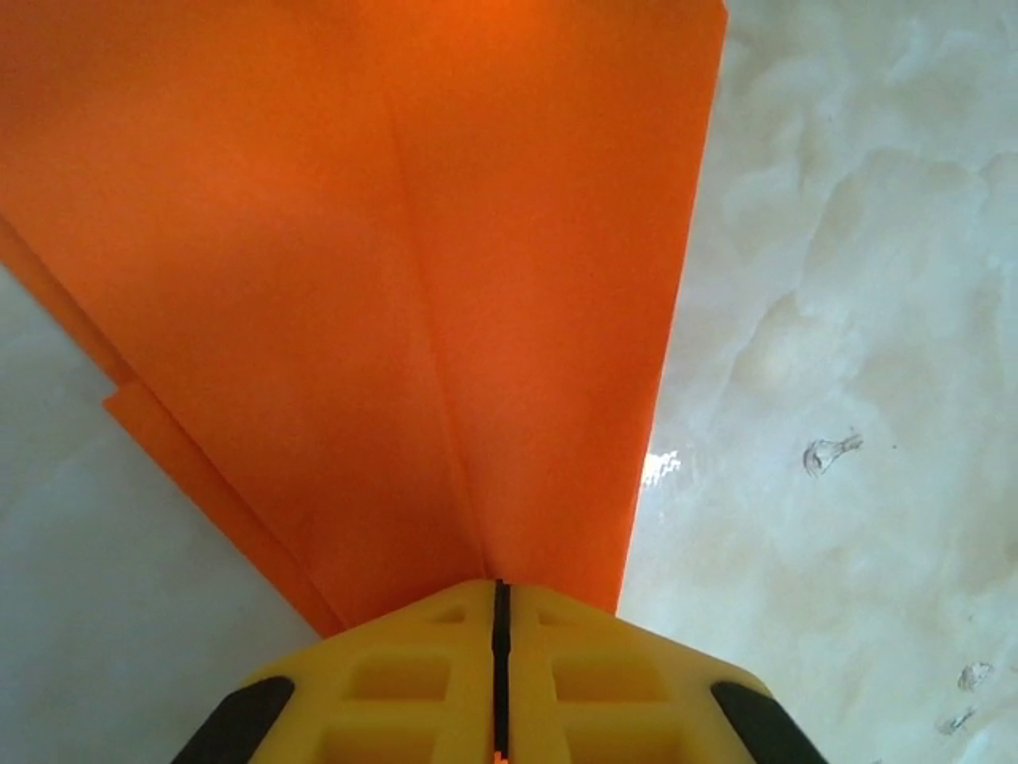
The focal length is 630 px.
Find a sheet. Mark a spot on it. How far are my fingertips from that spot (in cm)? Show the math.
Where the fingertips would meet: at (503, 615), depth ≈ 9.4 cm
Sheet: at (398, 271), depth ≈ 8.4 cm
Forward = object depth - fingertip depth = 8.4 - 9.4 = -1.0 cm
Right of the fingertips ≈ -1.4 cm
Down from the fingertips ≈ -5.0 cm
Straight-line distance = √(forward² + right² + down²) = √((-1.0)² + (-1.4)² + (-5.0)²) = 5.3 cm
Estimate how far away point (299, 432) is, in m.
0.082
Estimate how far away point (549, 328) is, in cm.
9.3
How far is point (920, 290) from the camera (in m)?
0.119
